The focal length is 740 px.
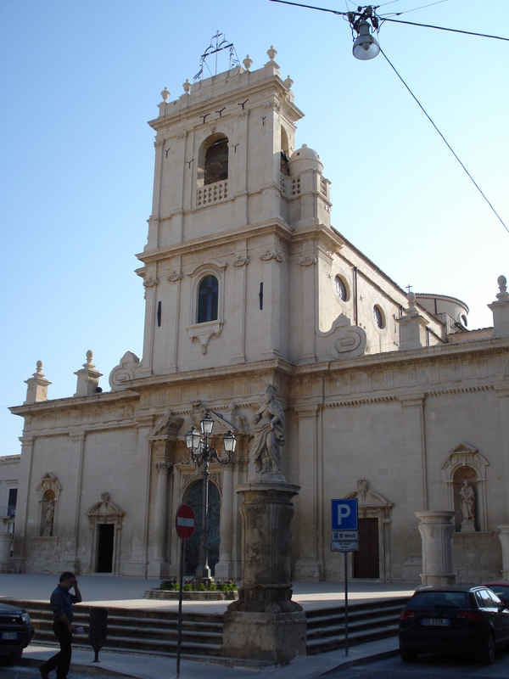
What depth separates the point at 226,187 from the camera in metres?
31.3

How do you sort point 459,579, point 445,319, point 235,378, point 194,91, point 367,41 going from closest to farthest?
point 367,41, point 459,579, point 235,378, point 194,91, point 445,319

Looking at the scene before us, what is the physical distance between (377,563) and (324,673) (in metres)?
14.9

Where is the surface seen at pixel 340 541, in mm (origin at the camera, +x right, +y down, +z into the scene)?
(1416, 3327, 12195)

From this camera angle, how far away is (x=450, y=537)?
18344 millimetres

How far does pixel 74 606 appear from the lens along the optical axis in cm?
1513

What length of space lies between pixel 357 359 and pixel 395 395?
6.07 ft

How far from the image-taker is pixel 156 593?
17938 mm

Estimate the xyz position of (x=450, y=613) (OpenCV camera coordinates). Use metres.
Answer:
(3.10, 4.31, 11.70)

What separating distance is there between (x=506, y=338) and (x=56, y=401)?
20.3 meters

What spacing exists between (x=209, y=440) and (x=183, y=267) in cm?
760

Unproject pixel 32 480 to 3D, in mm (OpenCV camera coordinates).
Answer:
(-10273, 6541, 34344)

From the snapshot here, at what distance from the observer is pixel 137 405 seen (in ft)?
103

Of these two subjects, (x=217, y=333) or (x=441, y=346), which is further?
(x=217, y=333)

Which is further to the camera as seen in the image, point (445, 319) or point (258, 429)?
point (445, 319)

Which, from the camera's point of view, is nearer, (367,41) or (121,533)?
(367,41)

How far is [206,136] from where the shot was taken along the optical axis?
32.5 m

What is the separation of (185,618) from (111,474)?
1825 cm

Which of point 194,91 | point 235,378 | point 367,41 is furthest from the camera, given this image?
point 194,91

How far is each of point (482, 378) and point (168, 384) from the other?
12.0m

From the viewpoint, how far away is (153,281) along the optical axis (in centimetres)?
3178

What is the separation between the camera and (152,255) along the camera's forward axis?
31766 millimetres

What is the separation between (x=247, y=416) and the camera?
27.2m
